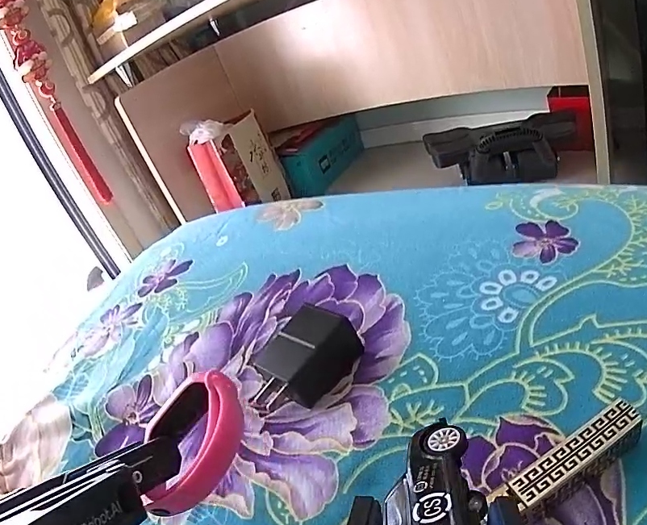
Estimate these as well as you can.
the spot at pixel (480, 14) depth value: 117.4cm
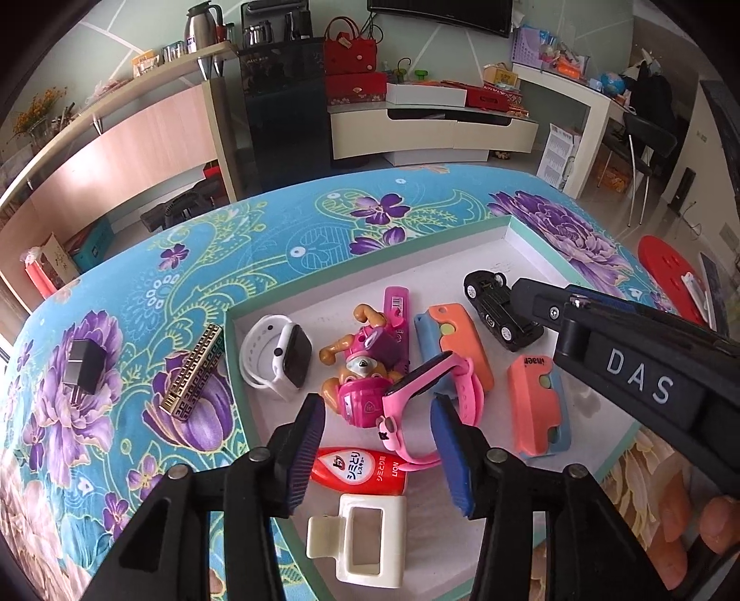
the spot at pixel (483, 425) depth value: 16.7cm
